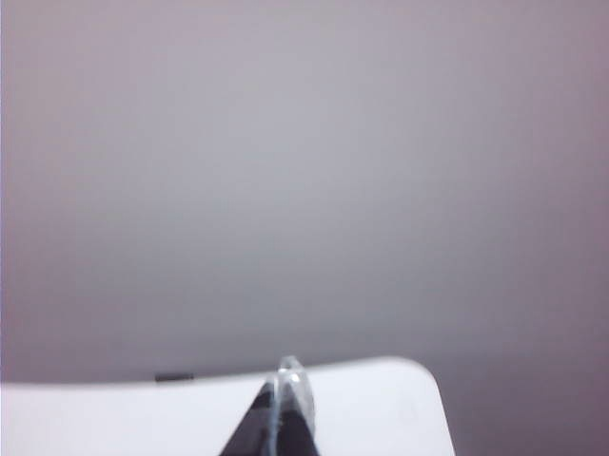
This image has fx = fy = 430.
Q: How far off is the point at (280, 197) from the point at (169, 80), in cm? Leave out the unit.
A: 26.4
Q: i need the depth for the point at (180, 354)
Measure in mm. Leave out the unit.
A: 927
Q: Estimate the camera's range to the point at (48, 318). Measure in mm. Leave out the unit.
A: 928
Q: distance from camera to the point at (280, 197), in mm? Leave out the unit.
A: 772
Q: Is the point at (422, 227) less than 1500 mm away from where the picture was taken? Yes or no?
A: yes
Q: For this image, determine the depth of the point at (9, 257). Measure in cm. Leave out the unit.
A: 88.0
